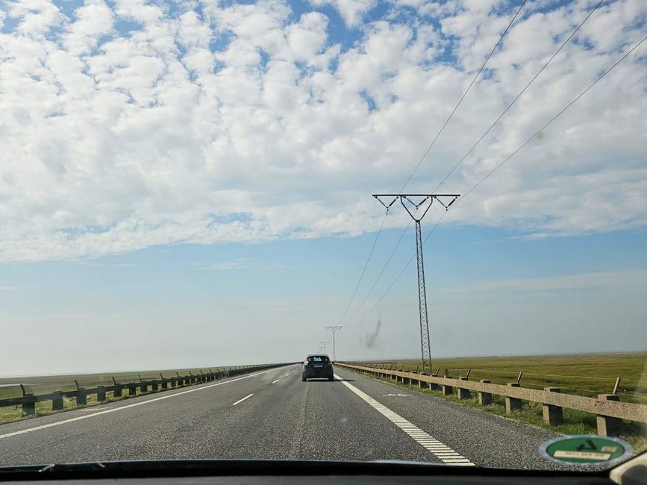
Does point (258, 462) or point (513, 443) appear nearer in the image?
point (258, 462)

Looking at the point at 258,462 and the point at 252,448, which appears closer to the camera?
the point at 258,462

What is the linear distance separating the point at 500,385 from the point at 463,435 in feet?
15.8

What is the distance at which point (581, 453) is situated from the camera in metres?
3.20

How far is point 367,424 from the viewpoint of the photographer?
10597 millimetres

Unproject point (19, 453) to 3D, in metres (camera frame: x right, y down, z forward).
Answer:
(-3.98, 2.78, 8.28)

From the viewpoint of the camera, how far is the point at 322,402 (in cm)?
1648

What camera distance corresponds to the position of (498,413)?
1279 centimetres

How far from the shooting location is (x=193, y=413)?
1388cm

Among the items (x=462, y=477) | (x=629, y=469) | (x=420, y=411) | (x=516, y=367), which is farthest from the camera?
(x=516, y=367)

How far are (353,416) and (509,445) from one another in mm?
4840

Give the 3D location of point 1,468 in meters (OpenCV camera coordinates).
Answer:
(-2.31, 1.63, 4.54)

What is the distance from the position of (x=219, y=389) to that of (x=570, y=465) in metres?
21.9

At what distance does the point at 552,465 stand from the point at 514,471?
2578 mm

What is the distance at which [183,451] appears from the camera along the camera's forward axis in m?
7.64

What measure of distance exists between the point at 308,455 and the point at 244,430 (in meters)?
3.32

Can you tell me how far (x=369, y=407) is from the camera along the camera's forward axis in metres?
14.8

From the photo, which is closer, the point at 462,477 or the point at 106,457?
the point at 462,477

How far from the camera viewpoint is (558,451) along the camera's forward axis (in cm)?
322

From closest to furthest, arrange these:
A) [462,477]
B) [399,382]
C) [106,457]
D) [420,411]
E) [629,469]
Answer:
[629,469]
[462,477]
[106,457]
[420,411]
[399,382]

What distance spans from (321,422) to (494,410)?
4.68 m

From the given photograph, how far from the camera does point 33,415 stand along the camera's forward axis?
17604 millimetres

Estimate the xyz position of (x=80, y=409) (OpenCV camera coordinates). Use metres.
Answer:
(-7.49, 5.16, 19.34)
